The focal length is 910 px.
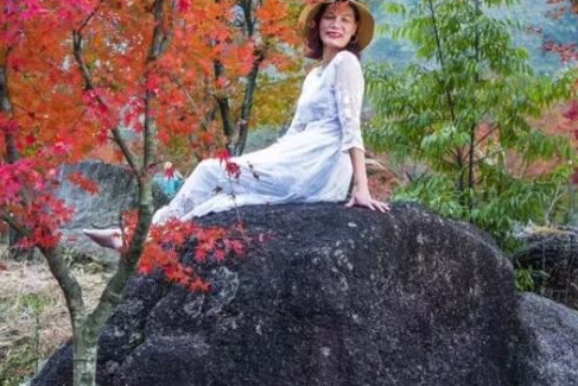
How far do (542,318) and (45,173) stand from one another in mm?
3487

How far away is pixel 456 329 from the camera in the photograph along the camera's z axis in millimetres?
5242

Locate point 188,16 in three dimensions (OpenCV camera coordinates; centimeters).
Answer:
(-43, -75, 392)

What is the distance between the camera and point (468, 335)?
5.29 metres

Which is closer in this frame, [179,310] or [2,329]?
[179,310]

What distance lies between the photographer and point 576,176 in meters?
12.1

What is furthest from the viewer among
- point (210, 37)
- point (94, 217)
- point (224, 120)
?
point (94, 217)

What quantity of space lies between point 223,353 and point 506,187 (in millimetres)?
4049

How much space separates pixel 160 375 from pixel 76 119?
1.37m

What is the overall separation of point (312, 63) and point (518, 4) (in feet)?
11.1

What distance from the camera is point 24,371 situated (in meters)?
6.69

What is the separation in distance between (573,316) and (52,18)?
4.14m

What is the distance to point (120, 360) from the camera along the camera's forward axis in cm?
463

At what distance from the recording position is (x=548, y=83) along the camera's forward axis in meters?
7.51

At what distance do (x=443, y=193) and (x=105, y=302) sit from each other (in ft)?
14.0

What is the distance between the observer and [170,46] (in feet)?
13.0

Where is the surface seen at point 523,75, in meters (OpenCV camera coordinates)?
(1.99, -0.99, 7.71)

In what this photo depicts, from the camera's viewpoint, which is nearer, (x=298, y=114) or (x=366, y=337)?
(x=366, y=337)

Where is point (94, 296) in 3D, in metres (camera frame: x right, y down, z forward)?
(-1.83, 0.97, 8.52)

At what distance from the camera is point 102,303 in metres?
4.11

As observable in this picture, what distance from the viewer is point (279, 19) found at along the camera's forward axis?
7628mm

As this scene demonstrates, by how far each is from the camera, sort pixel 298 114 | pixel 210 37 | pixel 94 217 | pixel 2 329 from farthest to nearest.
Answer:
pixel 94 217
pixel 2 329
pixel 298 114
pixel 210 37

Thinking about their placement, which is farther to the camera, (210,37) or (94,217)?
(94,217)
